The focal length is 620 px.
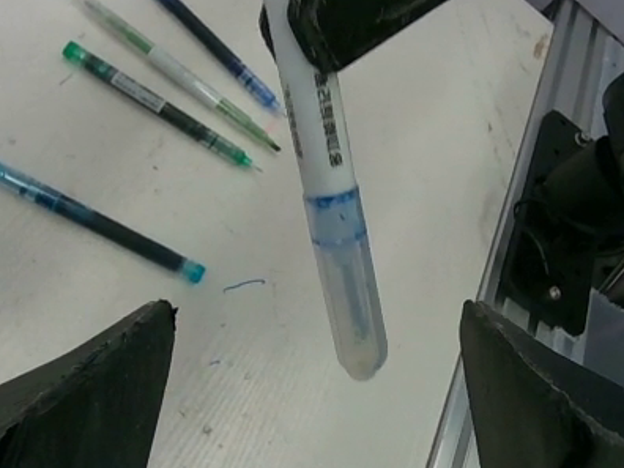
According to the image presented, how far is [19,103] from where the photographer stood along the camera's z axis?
0.314 metres

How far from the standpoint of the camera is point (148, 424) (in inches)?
5.05

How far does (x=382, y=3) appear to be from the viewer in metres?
0.114

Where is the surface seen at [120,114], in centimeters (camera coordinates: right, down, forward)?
(-10.3, -6.5, 33.7)

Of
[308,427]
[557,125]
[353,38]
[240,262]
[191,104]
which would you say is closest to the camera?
[353,38]

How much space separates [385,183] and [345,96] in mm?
68

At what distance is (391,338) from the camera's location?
1.170 ft

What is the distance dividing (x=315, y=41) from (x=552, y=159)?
41.8 cm

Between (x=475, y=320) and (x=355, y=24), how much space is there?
6.7 cm

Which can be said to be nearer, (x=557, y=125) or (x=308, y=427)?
(x=308, y=427)

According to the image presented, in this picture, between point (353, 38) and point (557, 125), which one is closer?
point (353, 38)

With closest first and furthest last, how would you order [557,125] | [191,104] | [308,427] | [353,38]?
[353,38], [308,427], [191,104], [557,125]

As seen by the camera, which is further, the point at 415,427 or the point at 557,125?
the point at 557,125

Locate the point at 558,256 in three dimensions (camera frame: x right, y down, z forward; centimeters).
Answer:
(17.5, 1.6, 42.3)

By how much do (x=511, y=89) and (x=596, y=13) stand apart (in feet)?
0.698

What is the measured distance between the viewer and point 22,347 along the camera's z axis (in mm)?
271

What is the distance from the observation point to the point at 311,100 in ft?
0.377

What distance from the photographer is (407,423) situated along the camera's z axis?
0.338 metres

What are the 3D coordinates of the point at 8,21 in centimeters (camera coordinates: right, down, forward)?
(-16.0, -11.3, 33.0)

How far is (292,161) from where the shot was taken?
377mm

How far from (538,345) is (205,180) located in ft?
0.852

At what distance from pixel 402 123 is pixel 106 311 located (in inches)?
9.61

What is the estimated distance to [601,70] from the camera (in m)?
0.594
